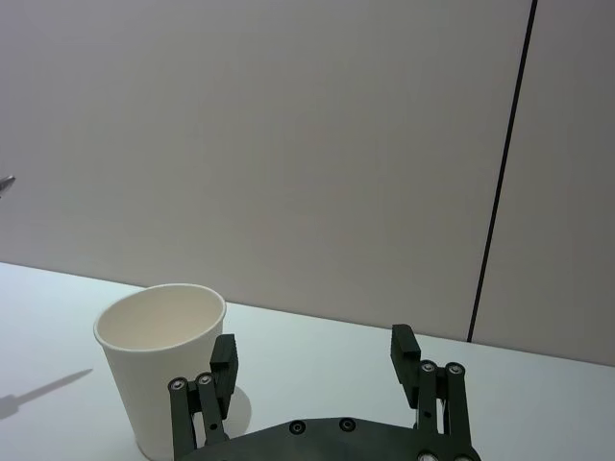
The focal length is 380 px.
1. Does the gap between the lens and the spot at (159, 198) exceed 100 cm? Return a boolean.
False
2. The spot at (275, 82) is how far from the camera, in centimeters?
About 38.2 cm
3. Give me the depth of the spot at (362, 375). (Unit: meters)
About 0.377 m
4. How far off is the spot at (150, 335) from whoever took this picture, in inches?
About 11.8 in
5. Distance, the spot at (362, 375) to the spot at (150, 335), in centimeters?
About 20.6 cm
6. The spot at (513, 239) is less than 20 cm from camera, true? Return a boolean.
False
